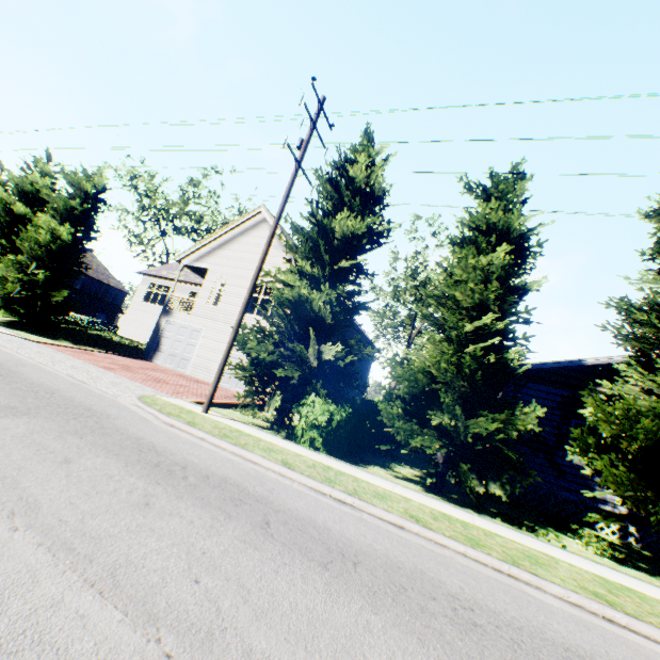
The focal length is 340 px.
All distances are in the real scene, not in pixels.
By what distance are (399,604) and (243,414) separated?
11384 mm

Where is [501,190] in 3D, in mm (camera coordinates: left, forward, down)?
(-5515, 10934, -4487)

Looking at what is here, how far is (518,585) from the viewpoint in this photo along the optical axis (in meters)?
4.63

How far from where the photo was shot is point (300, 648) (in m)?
2.22

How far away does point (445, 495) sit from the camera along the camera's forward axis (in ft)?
32.6

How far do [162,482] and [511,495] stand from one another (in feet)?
41.4

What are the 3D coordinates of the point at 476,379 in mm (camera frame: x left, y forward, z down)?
(-4014, 9362, 1344)

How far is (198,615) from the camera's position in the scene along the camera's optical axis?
7.30ft

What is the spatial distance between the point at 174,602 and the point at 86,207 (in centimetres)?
2388

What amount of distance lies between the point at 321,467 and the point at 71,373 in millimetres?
8045

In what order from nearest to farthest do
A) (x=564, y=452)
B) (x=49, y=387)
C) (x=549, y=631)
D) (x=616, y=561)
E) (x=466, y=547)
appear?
(x=549, y=631) < (x=466, y=547) < (x=49, y=387) < (x=616, y=561) < (x=564, y=452)

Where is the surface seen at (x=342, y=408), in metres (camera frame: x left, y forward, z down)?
(-0.40, 10.61, 2.45)

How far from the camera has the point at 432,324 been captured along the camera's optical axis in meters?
10.9

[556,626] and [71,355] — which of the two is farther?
[71,355]

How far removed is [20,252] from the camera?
2297 centimetres

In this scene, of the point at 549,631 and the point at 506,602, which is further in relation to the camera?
the point at 506,602

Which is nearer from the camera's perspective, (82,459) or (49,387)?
(82,459)

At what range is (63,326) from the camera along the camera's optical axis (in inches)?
850

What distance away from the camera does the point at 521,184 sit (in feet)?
36.1

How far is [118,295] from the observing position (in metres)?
56.2

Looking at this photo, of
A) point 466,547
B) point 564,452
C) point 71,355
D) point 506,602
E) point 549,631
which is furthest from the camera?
point 71,355

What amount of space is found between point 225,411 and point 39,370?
233 inches

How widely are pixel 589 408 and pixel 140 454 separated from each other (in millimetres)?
11750
